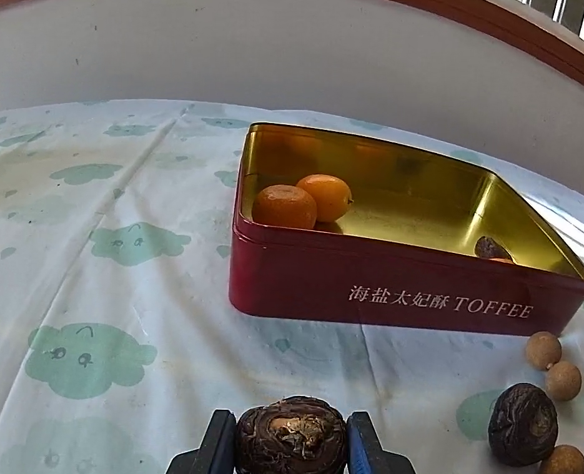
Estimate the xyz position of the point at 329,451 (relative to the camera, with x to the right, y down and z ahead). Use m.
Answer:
(0.011, 0.061, 0.097)

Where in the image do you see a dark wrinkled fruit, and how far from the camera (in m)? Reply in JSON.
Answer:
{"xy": [291, 454], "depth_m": 0.095}

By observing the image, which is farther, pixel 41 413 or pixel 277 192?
pixel 277 192

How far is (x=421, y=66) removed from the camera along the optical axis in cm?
62.3

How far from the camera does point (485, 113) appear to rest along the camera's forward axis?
2.161 ft

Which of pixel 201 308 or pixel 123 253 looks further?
pixel 123 253

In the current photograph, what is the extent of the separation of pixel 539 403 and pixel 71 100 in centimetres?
82.0

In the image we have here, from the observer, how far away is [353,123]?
53.7 cm

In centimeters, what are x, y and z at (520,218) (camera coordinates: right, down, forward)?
(19.7, -2.5, 29.4)

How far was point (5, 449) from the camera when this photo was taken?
4.08 inches

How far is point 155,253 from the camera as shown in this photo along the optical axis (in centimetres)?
22.4

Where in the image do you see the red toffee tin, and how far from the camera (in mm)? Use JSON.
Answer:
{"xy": [406, 298], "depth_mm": 191}

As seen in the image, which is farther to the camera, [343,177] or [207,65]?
[207,65]

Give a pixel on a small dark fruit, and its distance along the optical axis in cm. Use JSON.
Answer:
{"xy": [491, 246], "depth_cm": 25.5}

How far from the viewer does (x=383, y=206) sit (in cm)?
32.7

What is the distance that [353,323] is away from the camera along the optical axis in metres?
0.20

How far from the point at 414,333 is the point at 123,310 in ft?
0.51

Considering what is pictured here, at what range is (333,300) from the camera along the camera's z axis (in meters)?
0.19

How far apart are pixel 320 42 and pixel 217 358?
1.976 feet

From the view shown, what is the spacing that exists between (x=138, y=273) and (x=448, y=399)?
7.04 inches
